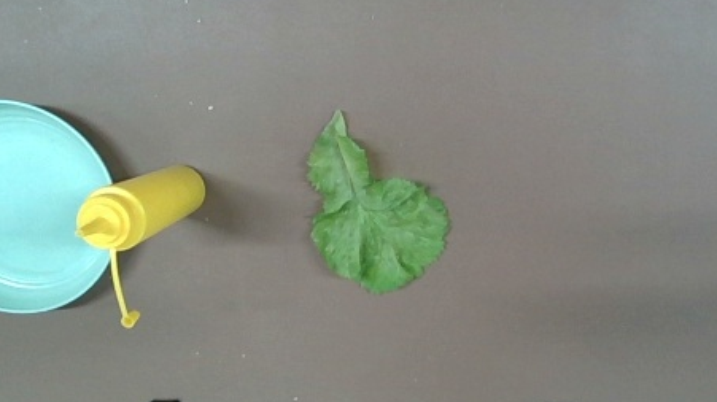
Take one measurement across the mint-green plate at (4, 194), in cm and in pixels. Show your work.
Actual size ≈ 19.5 cm
Opposite edges: (0, 310), (8, 102)
Size in the image = √((8 − 0)² + (310 − 102)²) = 208 px
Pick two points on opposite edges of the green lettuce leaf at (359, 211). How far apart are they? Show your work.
Actual size ≈ 14.5 cm
Opposite edges: (309, 166), (425, 269)
Size in the image = √((425 − 309)² + (269 − 166)²) = 155 px
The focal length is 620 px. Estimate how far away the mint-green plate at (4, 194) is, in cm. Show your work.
Distance = focal length × actual size / size in the image = 620 × 19.5 / 208 = 58.1 cm
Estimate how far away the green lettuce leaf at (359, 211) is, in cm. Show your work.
Distance = focal length × actual size / size in the image = 620 × 14.5 / 155 = 58.0 cm
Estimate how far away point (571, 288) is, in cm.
58.6
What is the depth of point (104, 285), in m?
0.59
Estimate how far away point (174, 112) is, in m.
0.56
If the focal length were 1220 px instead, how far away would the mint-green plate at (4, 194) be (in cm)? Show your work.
Distance = focal length × actual size / size in the image = 1220 × 19.5 / 208 = 114.4 cm
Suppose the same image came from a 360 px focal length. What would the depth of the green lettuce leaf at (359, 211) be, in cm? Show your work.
Distance = focal length × actual size / size in the image = 360 × 14.5 / 155 = 33.7 cm
